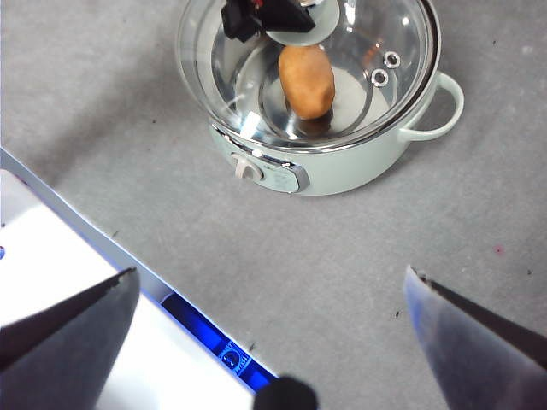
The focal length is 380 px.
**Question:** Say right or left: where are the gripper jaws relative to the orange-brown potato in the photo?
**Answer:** left

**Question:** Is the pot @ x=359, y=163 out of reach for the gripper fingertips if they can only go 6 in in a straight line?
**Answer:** Yes

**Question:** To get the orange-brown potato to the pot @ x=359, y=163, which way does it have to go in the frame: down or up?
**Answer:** down

